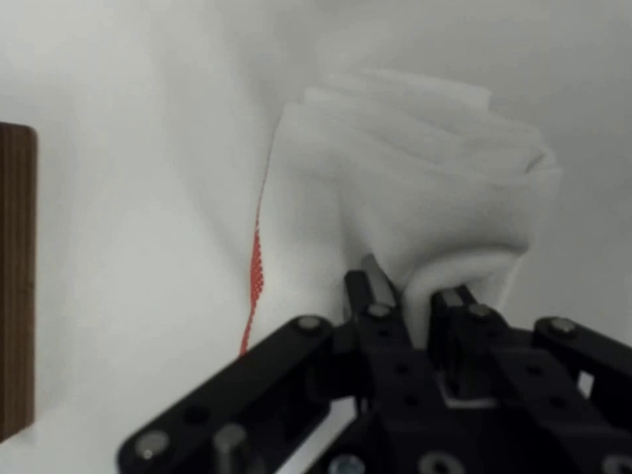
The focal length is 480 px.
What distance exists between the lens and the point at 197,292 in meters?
0.213

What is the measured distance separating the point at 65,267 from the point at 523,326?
205 millimetres

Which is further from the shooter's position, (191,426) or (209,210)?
(209,210)

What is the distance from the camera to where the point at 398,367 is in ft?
0.324

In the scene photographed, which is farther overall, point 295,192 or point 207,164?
point 207,164

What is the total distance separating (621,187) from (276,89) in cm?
12.9

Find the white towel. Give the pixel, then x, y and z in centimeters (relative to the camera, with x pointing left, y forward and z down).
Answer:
(426, 172), at (-3.4, 14.9, -2.0)

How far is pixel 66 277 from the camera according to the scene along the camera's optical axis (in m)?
0.232

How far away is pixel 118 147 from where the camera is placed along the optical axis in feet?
0.699

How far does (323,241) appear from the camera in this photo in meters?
0.167

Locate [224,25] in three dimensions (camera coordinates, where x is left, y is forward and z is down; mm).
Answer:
(36, 193, -85)

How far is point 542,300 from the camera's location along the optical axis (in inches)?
6.97

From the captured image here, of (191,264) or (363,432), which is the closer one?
(363,432)

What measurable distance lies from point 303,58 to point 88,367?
6.99 inches

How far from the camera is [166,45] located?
20.0 cm

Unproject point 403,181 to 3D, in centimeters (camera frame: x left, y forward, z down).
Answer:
(-2.7, 15.1, -1.7)

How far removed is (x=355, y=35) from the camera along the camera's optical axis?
180mm

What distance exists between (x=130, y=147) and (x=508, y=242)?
0.523 ft
